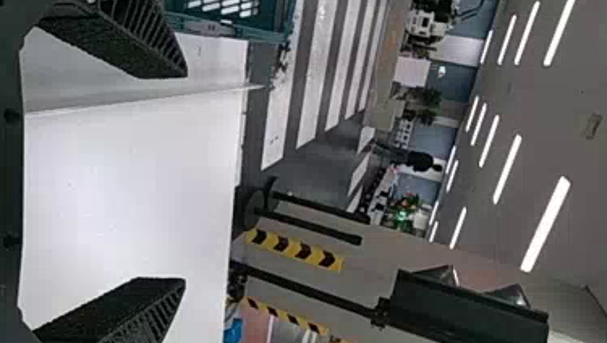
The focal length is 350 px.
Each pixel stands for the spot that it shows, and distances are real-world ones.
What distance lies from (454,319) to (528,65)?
260.90 inches

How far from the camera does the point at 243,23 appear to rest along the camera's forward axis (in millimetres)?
444

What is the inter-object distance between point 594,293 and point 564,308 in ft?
1.408

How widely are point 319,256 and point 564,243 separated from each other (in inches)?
99.28

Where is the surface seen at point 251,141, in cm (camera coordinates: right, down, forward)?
(-36.3, -21.1, 251.1)

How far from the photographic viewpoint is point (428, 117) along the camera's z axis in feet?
48.746

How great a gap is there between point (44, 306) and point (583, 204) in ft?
13.182

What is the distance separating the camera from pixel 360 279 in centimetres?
259.7

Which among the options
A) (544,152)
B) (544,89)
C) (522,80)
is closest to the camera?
(544,152)

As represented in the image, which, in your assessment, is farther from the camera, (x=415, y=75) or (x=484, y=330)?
(x=415, y=75)

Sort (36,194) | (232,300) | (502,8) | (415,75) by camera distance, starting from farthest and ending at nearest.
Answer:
(502,8) → (415,75) → (232,300) → (36,194)

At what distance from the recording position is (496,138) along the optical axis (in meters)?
7.484

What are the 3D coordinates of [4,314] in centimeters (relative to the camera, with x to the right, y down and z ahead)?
(-11.3, 5.4, 13.5)

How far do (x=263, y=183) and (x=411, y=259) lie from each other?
1361 mm

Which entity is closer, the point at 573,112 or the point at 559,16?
the point at 573,112

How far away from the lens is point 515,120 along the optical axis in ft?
20.918

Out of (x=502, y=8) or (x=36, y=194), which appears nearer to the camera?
(x=36, y=194)

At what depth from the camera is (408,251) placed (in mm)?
2918

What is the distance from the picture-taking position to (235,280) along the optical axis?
2729mm

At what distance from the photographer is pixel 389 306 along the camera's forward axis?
1.768 meters

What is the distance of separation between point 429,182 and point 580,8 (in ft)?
36.962

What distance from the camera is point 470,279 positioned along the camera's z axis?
8.659 feet

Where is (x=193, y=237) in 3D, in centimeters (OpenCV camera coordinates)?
(-20.1, 12.1, 64.9)
